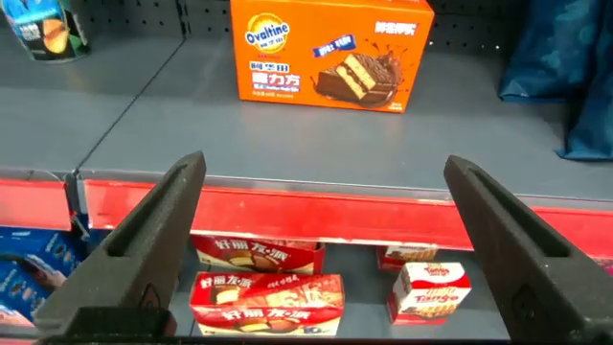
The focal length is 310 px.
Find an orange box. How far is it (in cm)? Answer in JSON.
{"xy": [329, 53], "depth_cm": 31.6}
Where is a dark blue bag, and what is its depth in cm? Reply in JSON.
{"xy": [548, 76], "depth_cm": 35.2}
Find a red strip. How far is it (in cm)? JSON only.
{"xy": [33, 199], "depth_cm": 24.8}
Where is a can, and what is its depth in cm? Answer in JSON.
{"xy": [43, 19], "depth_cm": 35.2}
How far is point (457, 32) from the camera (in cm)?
46.4
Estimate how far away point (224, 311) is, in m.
0.47
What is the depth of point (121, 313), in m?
0.06
